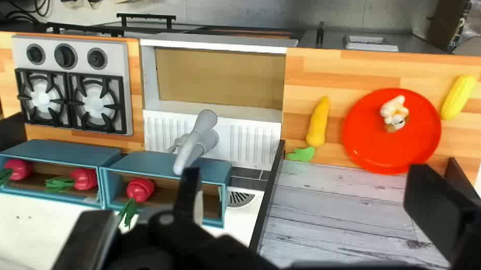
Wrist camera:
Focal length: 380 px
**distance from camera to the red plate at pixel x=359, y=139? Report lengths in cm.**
78.7 centimeters

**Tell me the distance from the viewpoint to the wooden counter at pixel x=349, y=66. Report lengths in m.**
0.748 meters

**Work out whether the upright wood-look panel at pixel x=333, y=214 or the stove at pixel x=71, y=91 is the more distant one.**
The stove

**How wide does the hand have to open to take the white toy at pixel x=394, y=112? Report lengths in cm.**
4.9 centimeters

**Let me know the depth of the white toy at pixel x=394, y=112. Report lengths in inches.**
28.7 inches

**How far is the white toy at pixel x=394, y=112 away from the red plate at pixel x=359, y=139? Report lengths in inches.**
3.7 inches

